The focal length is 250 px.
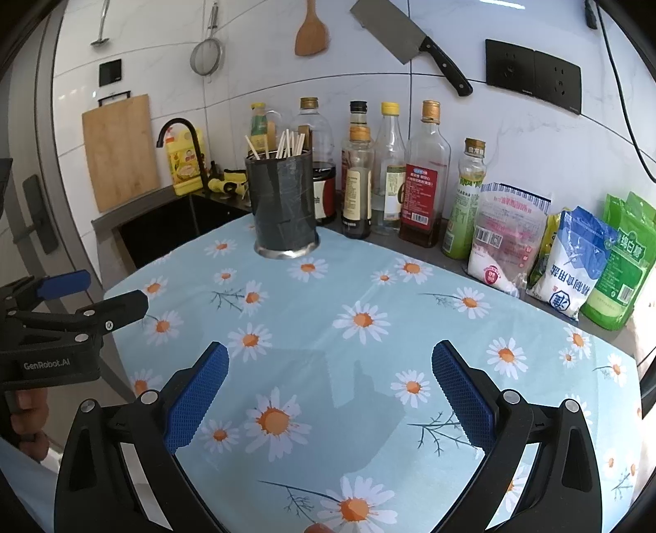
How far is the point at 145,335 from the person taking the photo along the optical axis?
266mm

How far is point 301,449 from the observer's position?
171 mm

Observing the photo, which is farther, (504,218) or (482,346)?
(504,218)

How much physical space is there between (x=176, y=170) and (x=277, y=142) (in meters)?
0.508

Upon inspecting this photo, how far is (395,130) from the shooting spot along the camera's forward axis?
1.238ft

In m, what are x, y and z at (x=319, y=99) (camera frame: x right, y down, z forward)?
(-0.018, -0.376, 0.484)

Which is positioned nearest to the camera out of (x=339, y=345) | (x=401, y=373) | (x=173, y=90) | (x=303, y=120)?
(x=401, y=373)

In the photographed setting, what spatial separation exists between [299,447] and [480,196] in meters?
0.398

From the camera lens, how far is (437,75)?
318 millimetres

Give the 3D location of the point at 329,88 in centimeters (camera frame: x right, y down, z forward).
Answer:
(0.3, -38.7, 45.6)

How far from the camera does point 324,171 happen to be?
0.462m

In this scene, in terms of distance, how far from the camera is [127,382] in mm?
205

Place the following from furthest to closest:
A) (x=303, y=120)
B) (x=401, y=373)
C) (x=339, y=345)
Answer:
(x=303, y=120) → (x=339, y=345) → (x=401, y=373)

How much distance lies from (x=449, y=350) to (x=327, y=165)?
440 mm

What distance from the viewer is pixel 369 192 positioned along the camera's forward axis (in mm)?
423

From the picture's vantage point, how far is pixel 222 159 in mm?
829

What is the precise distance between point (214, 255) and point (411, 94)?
1.524ft

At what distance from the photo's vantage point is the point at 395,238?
467mm

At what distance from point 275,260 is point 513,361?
0.376 metres

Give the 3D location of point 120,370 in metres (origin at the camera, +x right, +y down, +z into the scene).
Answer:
(-0.257, 0.127, 0.216)

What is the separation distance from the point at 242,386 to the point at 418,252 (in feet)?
1.141

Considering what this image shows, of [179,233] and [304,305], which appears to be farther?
[179,233]

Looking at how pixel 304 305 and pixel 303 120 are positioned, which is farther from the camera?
pixel 303 120
